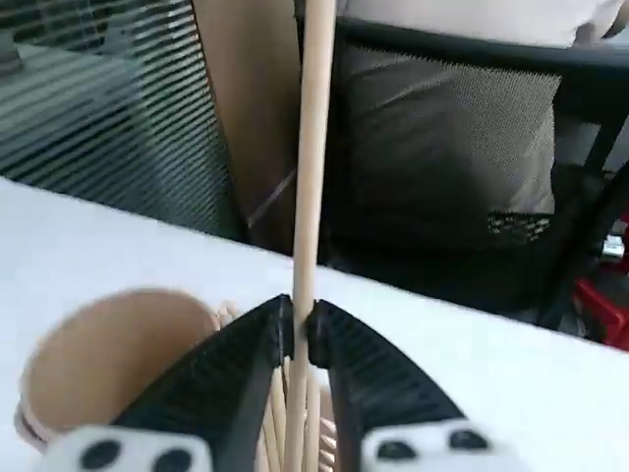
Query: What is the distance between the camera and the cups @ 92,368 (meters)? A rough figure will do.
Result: 0.21 meters
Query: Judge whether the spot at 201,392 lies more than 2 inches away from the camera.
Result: Yes
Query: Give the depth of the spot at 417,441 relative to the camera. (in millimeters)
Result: 79 millimeters
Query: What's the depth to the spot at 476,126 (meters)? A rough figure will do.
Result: 0.63 meters
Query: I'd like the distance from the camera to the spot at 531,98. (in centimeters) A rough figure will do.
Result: 59 centimeters
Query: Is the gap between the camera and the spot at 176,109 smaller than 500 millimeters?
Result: No
